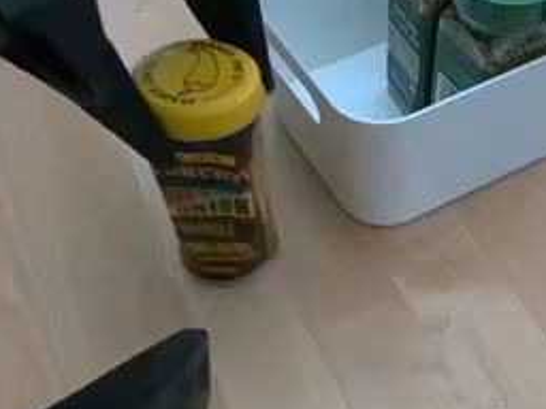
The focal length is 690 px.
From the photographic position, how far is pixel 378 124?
10.93 inches

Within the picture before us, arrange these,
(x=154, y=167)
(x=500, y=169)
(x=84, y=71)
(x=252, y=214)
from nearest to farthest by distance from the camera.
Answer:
(x=84, y=71), (x=154, y=167), (x=252, y=214), (x=500, y=169)

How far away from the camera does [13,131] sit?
1.378 ft

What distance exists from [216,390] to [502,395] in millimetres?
122

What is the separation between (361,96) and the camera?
39.9 centimetres

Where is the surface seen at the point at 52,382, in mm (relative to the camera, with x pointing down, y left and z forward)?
(79, 97, 311)

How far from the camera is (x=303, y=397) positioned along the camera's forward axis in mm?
292

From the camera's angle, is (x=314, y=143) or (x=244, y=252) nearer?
(x=244, y=252)

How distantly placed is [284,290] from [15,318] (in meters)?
0.13

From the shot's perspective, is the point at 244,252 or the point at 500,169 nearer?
the point at 244,252

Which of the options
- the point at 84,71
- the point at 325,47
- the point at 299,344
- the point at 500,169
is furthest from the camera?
the point at 325,47

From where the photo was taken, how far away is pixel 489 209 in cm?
34.4

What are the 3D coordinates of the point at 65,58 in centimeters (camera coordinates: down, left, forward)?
(-4.5, 6.4, 22.1)

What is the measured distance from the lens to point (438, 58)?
0.33 metres

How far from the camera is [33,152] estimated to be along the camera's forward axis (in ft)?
1.33

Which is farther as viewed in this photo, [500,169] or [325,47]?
[325,47]

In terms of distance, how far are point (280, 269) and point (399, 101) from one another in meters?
0.12

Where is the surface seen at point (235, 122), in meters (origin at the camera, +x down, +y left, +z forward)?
(-0.029, 0.013, 0.252)

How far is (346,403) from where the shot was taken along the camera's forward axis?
0.29 m

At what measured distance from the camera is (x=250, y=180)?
274 millimetres

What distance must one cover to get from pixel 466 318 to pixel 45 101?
28.3 cm

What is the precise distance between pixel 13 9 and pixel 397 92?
229 mm

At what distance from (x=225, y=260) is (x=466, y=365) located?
0.12m
